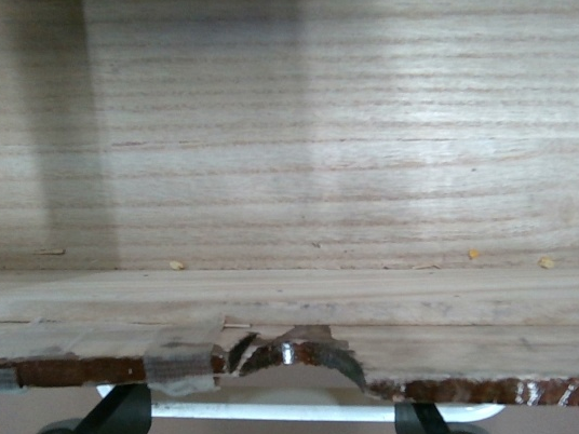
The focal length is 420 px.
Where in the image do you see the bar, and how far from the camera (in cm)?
(306, 410), 19.6 cm

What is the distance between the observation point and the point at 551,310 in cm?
13.8

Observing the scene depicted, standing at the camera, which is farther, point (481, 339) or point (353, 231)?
point (353, 231)

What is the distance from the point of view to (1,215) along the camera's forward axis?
0.655 ft

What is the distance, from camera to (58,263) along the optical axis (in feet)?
0.66

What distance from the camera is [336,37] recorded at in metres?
0.18

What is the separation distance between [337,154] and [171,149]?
0.245 ft

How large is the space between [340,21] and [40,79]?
5.31 inches

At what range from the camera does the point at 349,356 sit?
0.11 meters

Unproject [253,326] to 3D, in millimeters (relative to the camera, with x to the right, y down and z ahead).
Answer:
(-11, 33, 124)

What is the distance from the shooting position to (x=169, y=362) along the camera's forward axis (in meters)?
0.10

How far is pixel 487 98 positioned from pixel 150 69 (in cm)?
14.7

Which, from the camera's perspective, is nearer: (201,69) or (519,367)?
(519,367)

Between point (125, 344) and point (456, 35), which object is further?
point (456, 35)

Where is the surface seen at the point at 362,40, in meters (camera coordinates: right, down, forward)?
(0.031, -0.075, 0.180)

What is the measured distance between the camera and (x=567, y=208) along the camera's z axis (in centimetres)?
18.4

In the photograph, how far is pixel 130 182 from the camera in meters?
0.19

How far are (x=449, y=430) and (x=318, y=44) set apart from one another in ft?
0.50
